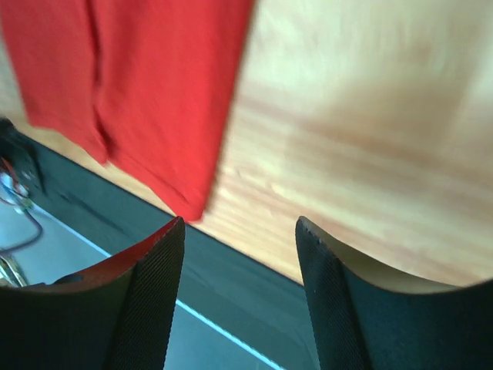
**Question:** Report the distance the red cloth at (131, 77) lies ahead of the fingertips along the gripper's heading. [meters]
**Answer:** Looks like 0.119 meters.

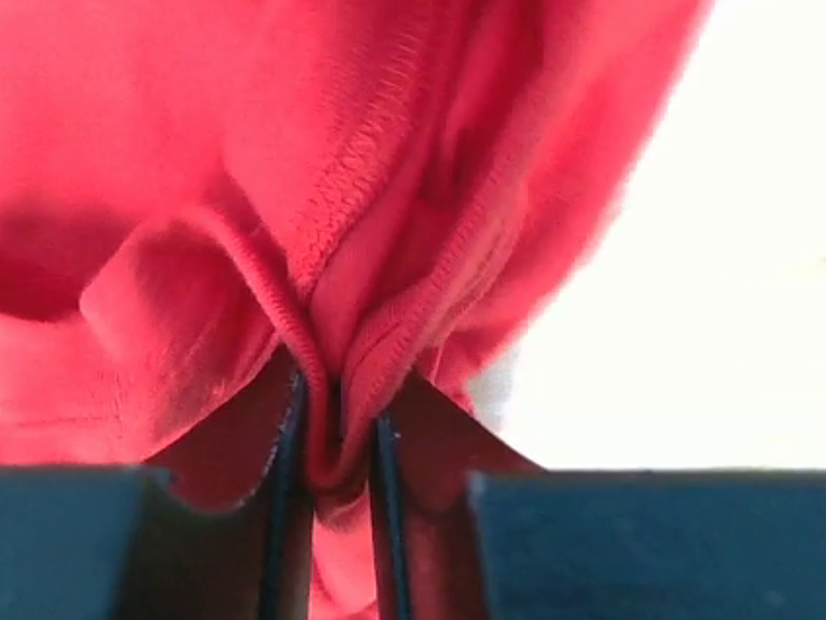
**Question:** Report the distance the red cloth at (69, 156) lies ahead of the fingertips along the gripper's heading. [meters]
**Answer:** Looks like 0.046 meters.

